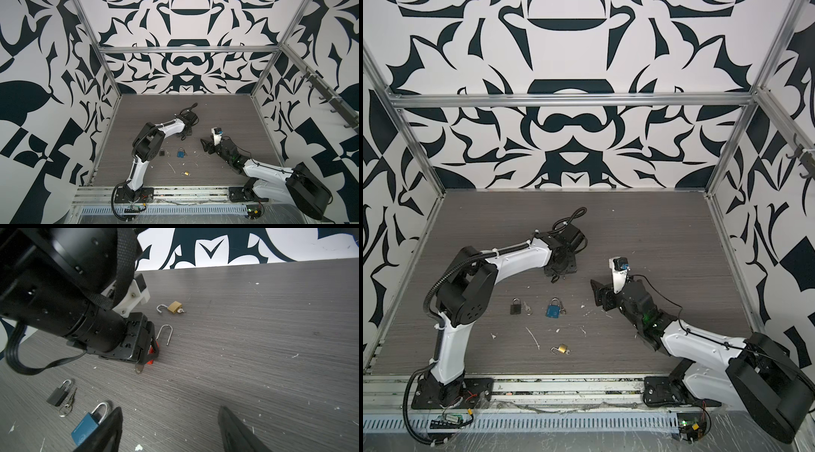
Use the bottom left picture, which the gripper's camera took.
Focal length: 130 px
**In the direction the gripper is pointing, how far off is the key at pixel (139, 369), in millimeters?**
Approx. 144 millimeters.

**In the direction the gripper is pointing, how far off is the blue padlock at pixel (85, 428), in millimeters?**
Approx. 61 millimeters.

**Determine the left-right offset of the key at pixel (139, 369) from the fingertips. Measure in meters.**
Left by 0.063 meters.

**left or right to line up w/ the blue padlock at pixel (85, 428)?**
Left.

